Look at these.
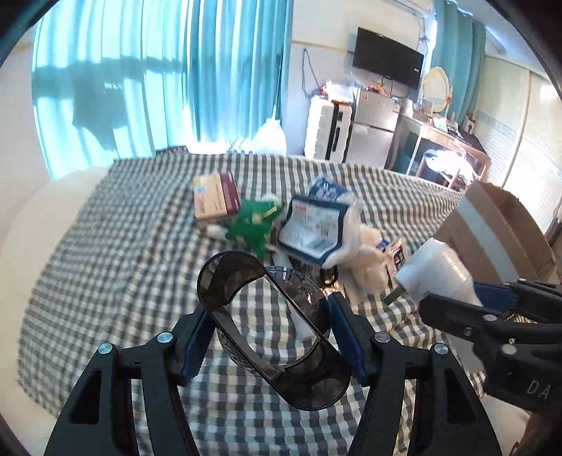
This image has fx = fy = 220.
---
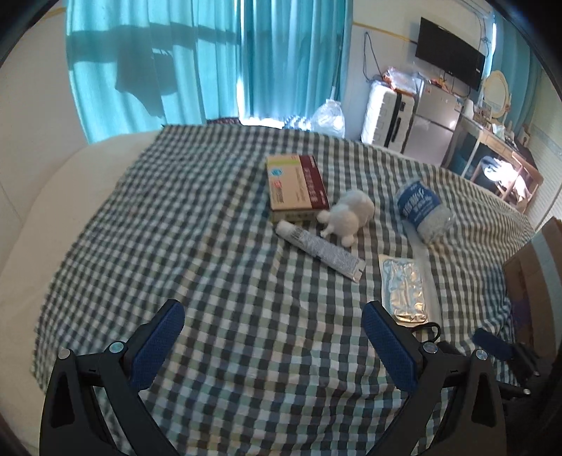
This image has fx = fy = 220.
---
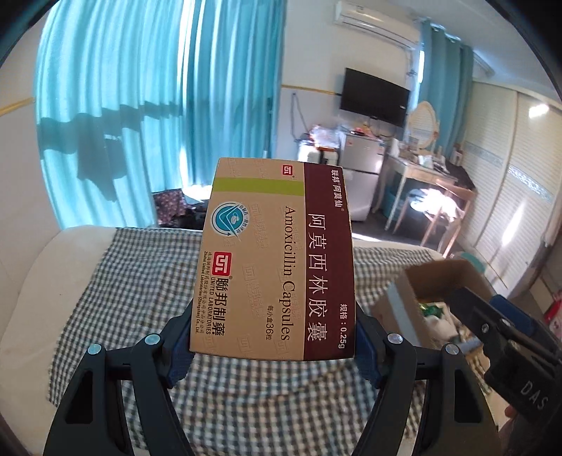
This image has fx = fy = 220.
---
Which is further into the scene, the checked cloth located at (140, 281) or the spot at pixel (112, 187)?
the spot at pixel (112, 187)
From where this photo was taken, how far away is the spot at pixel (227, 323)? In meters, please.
0.085 m
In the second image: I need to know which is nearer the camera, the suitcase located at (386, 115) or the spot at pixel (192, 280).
the spot at pixel (192, 280)
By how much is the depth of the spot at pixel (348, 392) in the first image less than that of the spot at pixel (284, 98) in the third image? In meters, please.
1.479 m
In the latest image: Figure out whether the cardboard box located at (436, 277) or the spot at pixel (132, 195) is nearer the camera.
the cardboard box located at (436, 277)
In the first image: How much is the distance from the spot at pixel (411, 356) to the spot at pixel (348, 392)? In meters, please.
0.171 m
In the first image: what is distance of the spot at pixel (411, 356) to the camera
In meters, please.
0.063 m
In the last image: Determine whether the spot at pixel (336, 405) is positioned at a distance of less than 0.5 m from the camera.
yes
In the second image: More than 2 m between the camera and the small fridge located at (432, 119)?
no
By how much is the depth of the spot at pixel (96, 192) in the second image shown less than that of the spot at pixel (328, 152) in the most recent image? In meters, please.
1.267 m
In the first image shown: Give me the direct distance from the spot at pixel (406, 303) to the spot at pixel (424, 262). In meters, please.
0.185 m
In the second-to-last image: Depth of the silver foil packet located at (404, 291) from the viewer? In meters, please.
0.215 m
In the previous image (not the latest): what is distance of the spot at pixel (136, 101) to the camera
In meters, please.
0.628 m
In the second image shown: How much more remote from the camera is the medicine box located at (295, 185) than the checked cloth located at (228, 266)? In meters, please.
0.038 m
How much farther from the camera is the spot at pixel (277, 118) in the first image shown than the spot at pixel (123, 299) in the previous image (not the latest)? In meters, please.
1.584 m
